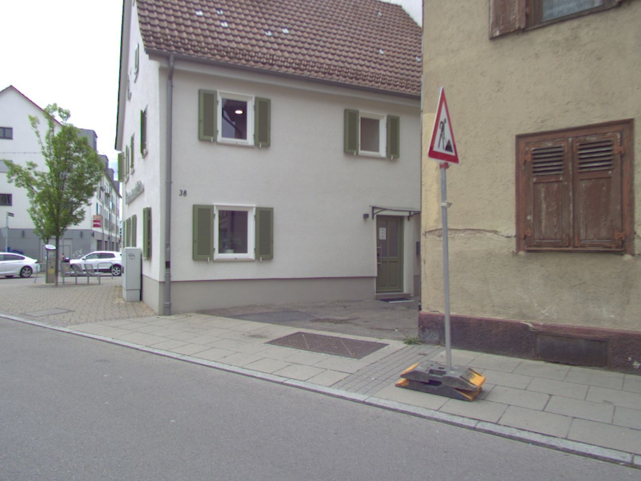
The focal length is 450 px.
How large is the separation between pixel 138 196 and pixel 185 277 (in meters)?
3.93

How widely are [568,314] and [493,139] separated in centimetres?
231

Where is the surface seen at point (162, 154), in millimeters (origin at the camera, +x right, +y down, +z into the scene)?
(-3318, -1747, 9200)

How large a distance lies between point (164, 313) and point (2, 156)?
36623mm

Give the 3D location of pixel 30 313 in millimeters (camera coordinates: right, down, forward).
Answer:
(-7564, 1845, 11064)

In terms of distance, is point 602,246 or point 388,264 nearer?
point 602,246

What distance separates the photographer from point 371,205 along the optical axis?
1187 centimetres

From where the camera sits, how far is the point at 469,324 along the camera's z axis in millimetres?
6363

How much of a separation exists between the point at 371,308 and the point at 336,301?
866mm

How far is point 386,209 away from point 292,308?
365cm

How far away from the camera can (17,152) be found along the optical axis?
36281 mm

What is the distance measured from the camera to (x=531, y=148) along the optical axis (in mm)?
5883

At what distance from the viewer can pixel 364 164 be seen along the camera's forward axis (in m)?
11.7

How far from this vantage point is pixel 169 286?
9131mm

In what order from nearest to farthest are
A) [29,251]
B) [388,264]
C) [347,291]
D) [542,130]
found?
1. [542,130]
2. [347,291]
3. [388,264]
4. [29,251]

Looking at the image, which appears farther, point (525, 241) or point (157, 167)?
point (157, 167)

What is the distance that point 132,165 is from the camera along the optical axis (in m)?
13.6

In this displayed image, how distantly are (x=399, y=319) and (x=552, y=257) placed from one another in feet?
13.7

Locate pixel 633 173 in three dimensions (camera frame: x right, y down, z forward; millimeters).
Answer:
(3442, -722, 5371)

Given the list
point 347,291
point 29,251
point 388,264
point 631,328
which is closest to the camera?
point 631,328

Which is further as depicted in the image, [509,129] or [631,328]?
[509,129]

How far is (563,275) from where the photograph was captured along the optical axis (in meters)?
5.75

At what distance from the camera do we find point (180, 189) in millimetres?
9366
